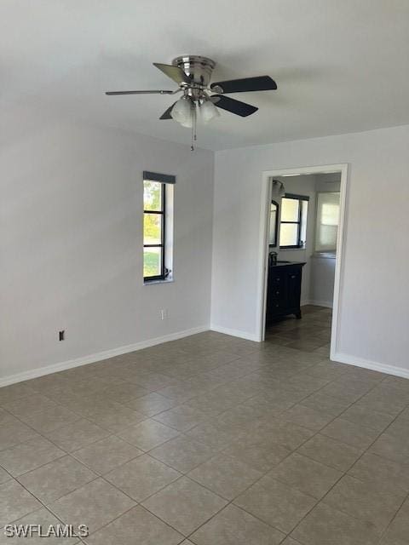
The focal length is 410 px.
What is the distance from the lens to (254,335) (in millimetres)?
5258

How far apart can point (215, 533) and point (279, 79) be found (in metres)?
2.71

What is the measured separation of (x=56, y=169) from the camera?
12.6 feet

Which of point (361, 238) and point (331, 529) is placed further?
point (361, 238)

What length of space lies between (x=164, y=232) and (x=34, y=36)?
2.96 metres

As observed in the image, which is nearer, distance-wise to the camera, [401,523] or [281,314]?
[401,523]

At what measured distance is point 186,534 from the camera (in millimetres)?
1937

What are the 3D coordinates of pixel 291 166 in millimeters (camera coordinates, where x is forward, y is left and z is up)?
(4738, -1010, 1226)

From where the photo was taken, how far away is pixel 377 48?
2.26 meters

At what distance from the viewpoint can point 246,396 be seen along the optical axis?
3.52 metres

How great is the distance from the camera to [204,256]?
5.52m

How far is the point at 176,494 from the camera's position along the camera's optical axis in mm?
2225

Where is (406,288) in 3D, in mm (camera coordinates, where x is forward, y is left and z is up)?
(3982, -1958, -153)

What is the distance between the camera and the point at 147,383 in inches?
148

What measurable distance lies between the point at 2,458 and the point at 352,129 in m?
4.03

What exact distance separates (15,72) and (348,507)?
336 cm

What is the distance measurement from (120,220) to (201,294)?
165 centimetres

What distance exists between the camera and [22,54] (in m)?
2.48

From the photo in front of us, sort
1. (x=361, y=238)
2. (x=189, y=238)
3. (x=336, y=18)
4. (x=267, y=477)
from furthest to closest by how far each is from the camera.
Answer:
(x=189, y=238) → (x=361, y=238) → (x=267, y=477) → (x=336, y=18)

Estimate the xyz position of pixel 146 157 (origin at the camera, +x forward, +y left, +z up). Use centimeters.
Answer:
(461, 66, 130)

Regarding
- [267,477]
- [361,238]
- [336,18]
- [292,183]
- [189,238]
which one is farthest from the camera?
[292,183]

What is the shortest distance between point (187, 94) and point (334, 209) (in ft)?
17.7
